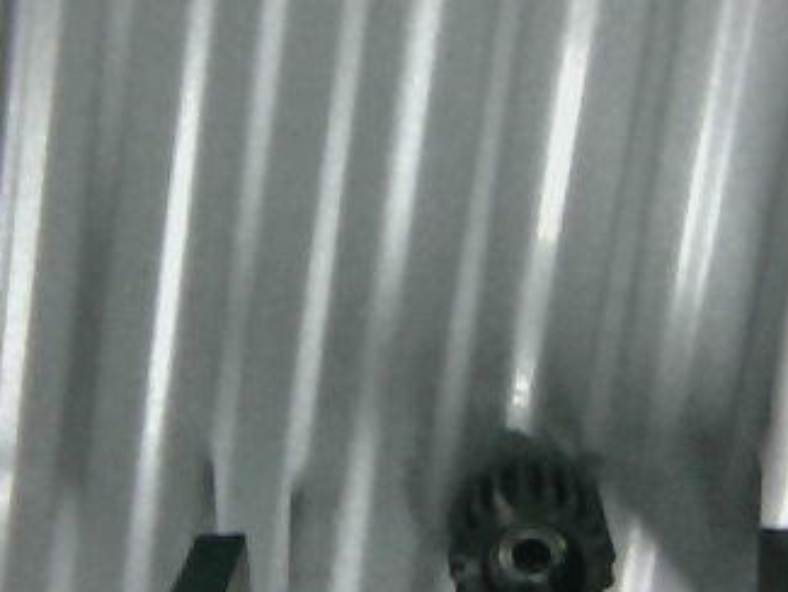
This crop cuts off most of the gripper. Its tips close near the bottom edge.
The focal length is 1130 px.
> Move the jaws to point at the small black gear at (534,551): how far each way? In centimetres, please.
right by 0.4 cm, then up by 0.8 cm
